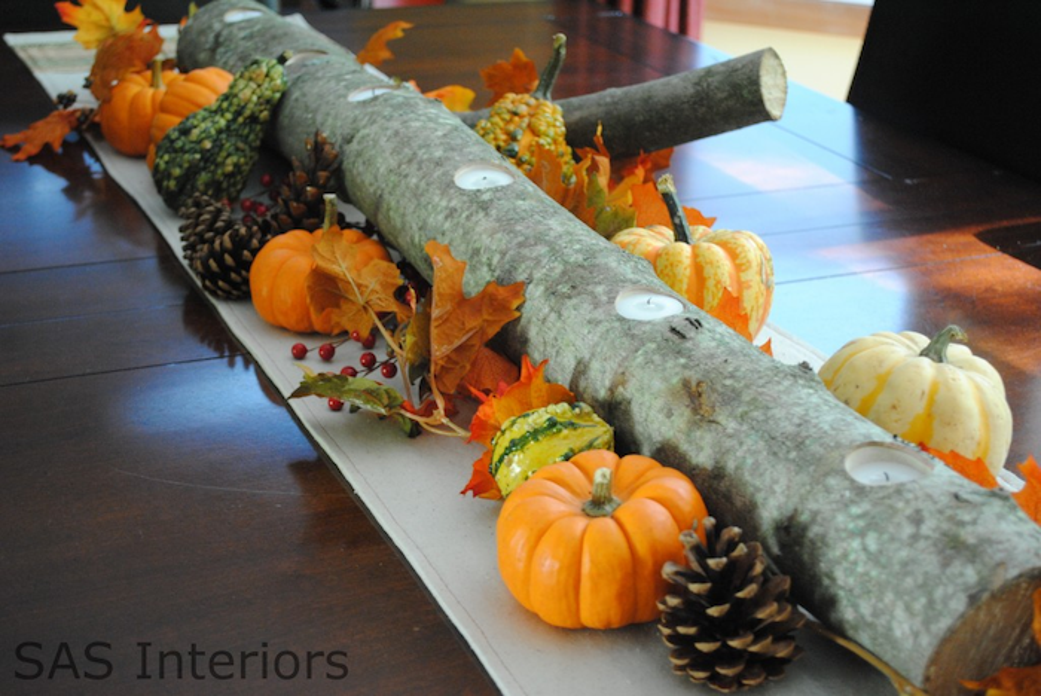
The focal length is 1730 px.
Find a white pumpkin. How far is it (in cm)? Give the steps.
Pixel: (925, 391)
Edges: (835, 354), (1012, 429)
Size in pixels = sqrt((1012 - 835)**2 + (429 - 354)**2) = 192 px
True size ~ 9.7 cm
Depth = focal length * true size / size in pixels = 1730 * 9.7 / 192 = 87.4 cm
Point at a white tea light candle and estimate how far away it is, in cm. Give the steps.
Pixel: (887, 464)
Edges: (846, 463), (931, 466)
Size in pixels = sqrt((931 - 846)**2 + (466 - 463)**2) = 85 px
True size ~ 3.7 cm
Depth = focal length * true size / size in pixels = 1730 * 3.7 / 85 = 75.3 cm
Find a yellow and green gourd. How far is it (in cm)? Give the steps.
Pixel: (531, 121)
Edges: (515, 164), (561, 34)
Size in pixels = sqrt((561 - 515)**2 + (164 - 34)**2) = 138 px
True size ~ 9.3 cm
Depth = focal length * true size / size in pixels = 1730 * 9.3 / 138 = 116.6 cm
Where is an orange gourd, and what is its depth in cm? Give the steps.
Pixel: (595, 539)
Edges: (506, 585), (695, 488)
Size in pixels = sqrt((695 - 506)**2 + (585 - 488)**2) = 212 px
True size ~ 9.4 cm
Depth = focal length * true size / size in pixels = 1730 * 9.4 / 212 = 76.7 cm
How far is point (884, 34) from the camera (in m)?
1.50
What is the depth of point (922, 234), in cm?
121.8
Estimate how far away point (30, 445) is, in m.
0.91
